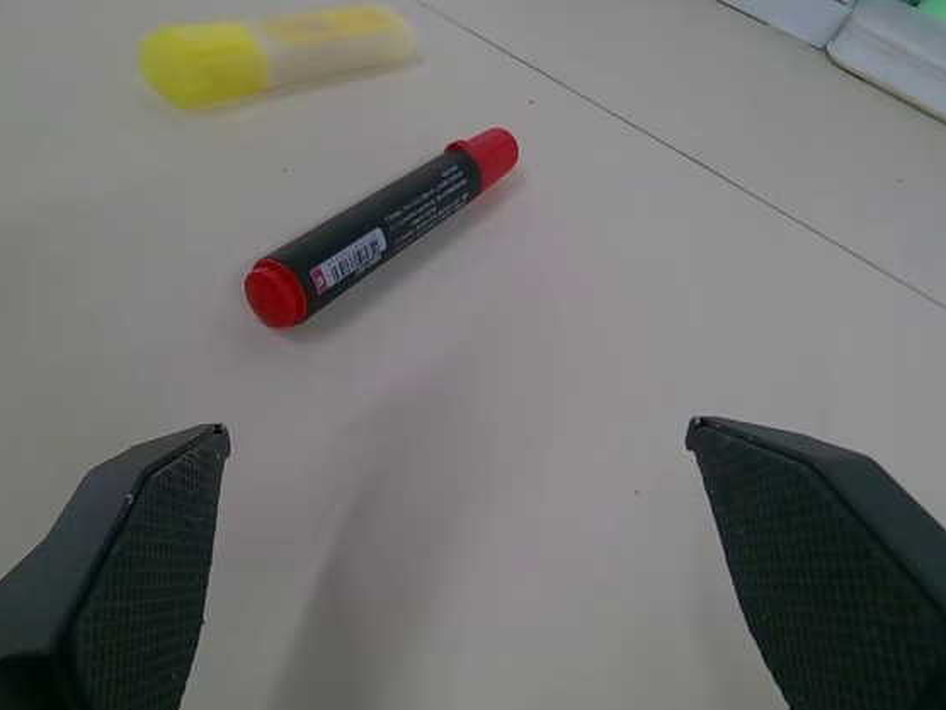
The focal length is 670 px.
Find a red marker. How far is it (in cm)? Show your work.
Position in the image: (307, 273)
Edge pixels: (365, 198), (401, 249)
Span in pixels = sqrt((401 - 365)**2 + (249 - 198)**2) = 62 px
Actual span ~ 1.7 cm
Distance = focal length * actual span / span in pixels = 670 * 1.7 / 62 = 18.4 cm
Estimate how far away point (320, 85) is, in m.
0.249
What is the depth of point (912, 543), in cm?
6.2
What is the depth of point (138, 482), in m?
0.073
